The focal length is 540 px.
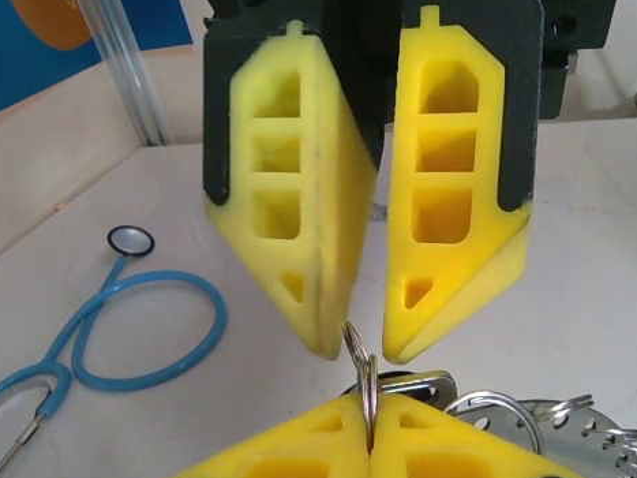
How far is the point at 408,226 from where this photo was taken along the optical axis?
0.316 feet

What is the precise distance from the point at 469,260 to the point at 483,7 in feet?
0.148

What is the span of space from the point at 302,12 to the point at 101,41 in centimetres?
82.2

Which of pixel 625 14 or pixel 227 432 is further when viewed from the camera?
pixel 625 14

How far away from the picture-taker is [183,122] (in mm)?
892

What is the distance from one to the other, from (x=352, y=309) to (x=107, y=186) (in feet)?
1.535

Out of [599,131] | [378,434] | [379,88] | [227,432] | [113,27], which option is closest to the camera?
[378,434]

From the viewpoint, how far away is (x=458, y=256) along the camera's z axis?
9.4 centimetres

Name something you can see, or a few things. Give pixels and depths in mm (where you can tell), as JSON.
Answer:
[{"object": "blue stethoscope", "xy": [127, 383], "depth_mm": 403}, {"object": "perforated metal strip", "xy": [602, 451]}, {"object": "keyring", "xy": [363, 368]}]

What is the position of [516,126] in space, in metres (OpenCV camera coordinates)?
(0.034, -0.020, 0.090)

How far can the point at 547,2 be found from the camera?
11.5 cm

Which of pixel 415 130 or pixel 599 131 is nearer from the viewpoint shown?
pixel 415 130

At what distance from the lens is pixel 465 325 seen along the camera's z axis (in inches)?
14.79

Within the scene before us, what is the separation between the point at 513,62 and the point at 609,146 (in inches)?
20.77

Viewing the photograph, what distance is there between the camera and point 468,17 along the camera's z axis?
3.66 inches

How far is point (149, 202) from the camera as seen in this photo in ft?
2.198

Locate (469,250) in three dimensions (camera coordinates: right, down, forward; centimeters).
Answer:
(2.7, 0.2, 9.3)

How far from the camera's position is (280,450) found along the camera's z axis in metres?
0.074
